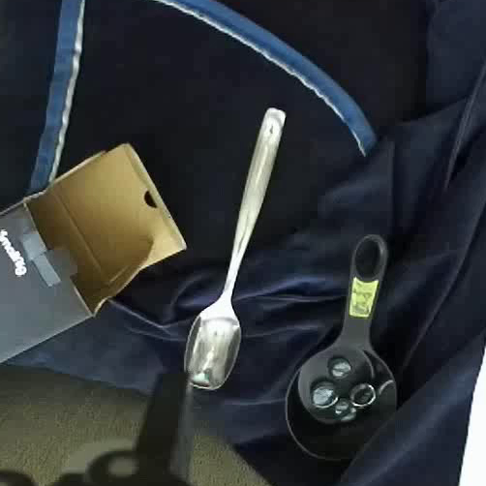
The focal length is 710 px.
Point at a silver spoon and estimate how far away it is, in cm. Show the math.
Position in the image: (212, 349)
Endpoints: (202, 388), (267, 109)
Apparent size = √((267 − 202)² + (388 − 109)²) = 286 px
Real size ≈ 20.6 cm
Depth = focal length × real size ÷ apparent size = 710 × 20.6 ÷ 286 = 51.1 cm
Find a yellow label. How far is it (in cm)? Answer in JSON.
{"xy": [362, 287], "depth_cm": 48.3}
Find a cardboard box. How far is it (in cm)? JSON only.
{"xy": [14, 282], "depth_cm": 46.9}
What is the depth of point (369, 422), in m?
0.520
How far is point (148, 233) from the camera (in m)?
0.518
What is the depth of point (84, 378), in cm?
60.0
